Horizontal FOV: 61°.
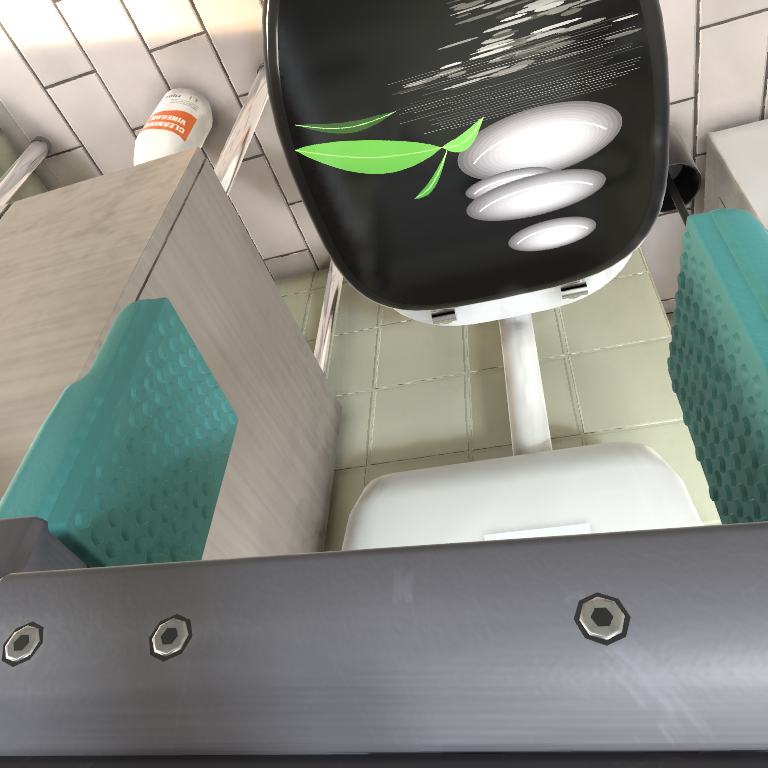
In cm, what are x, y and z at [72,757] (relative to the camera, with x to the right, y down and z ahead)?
(-3.0, 3.6, 6.3)

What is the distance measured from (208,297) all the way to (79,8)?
637 mm

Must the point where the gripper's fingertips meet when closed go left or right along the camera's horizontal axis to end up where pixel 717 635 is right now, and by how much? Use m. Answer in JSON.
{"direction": "right", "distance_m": 0.021}

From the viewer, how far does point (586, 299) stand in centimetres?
102.2

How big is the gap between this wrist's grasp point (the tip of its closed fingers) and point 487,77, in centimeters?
53.1

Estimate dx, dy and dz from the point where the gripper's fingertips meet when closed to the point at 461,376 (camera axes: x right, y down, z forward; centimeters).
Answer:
(11.1, -0.1, 86.2)

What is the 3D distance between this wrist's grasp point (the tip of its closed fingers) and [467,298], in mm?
651

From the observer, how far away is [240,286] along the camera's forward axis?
2.451 feet

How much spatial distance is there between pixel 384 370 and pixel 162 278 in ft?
1.667

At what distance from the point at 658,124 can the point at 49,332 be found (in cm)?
57.2

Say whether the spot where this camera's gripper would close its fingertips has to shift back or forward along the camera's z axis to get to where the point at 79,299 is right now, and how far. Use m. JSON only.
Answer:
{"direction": "forward", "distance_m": 0.421}

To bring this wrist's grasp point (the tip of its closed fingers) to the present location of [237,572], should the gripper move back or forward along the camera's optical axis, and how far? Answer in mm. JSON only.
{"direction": "back", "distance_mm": 60}

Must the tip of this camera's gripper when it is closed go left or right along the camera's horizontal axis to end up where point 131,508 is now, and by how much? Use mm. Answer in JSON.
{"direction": "left", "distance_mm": 50}

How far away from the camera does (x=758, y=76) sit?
100.3cm

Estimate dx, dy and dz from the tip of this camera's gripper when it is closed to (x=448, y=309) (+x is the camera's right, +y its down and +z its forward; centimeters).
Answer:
(7.3, -8.4, 68.7)

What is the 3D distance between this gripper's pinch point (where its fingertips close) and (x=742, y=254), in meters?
0.057

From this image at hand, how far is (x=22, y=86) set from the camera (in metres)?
1.074

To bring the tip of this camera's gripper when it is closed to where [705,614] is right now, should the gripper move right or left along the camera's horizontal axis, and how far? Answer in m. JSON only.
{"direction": "right", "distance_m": 0.020}

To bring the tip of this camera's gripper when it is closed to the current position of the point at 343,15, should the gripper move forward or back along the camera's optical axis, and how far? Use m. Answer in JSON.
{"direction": "forward", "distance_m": 0.421}

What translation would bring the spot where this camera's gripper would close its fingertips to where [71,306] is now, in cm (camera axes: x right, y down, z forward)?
(-27.3, -5.5, 41.7)
